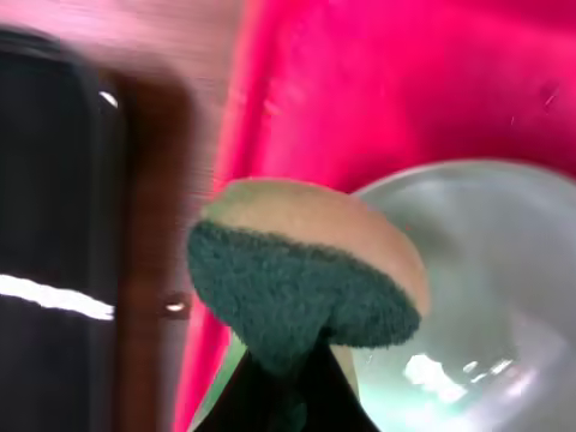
From where this photo was taken, how far away is the sponge located at (303,282)? Use a full sentence.
Answer:
The camera is separated from the sponge located at (303,282) by 71 millimetres.
By what amount is point (33,265) deeper than point (335,321)? Use a full sentence.
Answer:
Compared with point (335,321), point (33,265) is farther from the lens by 102 millimetres.
I need to know if point (43,412) is closer than 400 millimetres to the camera.
Answer:
Yes.
